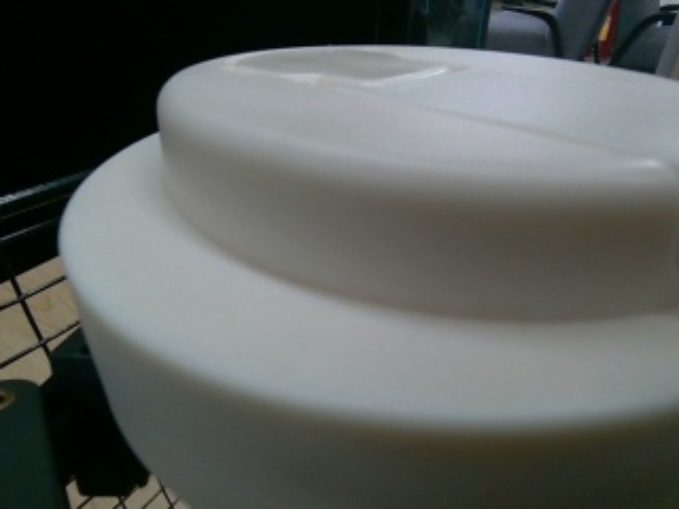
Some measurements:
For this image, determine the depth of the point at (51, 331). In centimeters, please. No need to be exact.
29
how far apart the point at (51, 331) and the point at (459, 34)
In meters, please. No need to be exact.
1.62
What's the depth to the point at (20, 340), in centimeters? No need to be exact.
29
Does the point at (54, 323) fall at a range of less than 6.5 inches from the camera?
nope
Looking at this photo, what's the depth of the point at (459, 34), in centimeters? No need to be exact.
157
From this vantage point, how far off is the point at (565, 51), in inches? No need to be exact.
110
